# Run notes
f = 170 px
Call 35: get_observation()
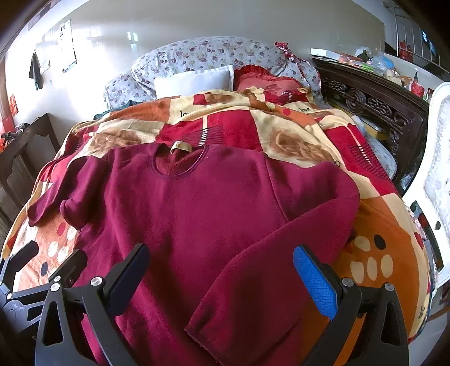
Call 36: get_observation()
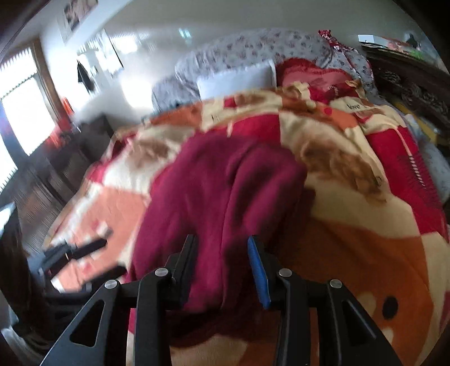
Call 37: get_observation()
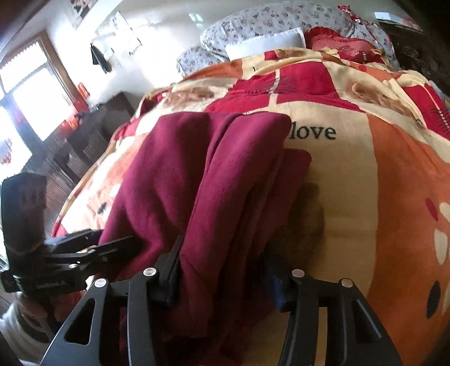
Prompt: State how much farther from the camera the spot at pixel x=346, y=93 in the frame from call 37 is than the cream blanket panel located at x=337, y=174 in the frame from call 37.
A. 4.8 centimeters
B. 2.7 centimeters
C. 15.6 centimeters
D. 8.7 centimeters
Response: D.

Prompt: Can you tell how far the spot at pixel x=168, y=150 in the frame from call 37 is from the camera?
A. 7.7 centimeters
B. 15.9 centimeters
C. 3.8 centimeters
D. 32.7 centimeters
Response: B.

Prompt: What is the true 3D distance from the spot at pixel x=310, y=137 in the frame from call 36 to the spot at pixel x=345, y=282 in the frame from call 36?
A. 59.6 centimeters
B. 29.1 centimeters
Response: B.

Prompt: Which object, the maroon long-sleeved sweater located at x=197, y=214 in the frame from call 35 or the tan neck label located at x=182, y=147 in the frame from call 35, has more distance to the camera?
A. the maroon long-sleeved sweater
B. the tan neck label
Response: B.

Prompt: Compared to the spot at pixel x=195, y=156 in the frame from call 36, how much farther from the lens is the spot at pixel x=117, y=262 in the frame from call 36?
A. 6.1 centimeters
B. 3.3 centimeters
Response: A.

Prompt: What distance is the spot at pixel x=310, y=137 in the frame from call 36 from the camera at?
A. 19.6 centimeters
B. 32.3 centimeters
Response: B.

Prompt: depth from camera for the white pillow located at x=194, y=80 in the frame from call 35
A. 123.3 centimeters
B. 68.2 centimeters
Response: B.

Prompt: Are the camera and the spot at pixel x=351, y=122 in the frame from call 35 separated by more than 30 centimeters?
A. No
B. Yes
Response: B.

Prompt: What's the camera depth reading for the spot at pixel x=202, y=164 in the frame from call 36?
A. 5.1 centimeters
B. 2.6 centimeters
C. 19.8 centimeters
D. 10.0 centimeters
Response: C.

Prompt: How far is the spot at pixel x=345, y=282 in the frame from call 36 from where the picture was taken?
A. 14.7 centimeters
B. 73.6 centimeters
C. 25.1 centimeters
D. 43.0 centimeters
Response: A.

